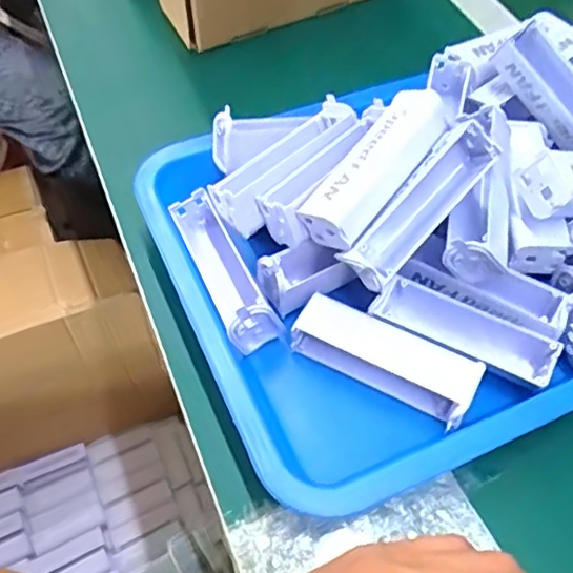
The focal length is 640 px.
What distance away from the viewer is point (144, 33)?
551mm

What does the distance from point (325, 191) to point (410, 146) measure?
0.173ft

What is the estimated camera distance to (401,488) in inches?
11.55

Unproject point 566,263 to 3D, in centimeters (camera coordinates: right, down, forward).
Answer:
(16.1, -1.3, 36.4)

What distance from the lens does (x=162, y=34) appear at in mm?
547

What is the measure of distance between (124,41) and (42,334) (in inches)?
15.08

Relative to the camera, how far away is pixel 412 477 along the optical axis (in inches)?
11.66

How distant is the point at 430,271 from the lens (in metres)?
0.37

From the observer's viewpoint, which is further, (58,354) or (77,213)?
(77,213)

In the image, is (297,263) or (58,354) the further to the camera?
(58,354)

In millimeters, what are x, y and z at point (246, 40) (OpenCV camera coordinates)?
(-35, -214, 565)

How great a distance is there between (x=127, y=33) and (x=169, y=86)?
0.06m

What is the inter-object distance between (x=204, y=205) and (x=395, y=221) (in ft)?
0.40

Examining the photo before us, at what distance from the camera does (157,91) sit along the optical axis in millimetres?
545

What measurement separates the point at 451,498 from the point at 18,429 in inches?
29.94

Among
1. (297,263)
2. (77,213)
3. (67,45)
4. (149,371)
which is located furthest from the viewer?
(77,213)

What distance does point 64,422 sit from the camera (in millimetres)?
951

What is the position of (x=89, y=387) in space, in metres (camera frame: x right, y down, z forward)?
(-0.278, 0.143, 0.910)

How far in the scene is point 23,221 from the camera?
939 millimetres

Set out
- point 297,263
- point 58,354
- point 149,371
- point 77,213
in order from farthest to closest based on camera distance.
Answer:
point 77,213 > point 149,371 > point 58,354 > point 297,263

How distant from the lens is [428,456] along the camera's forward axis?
0.991 ft

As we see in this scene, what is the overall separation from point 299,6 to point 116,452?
729 millimetres

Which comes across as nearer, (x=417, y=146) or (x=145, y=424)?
(x=417, y=146)
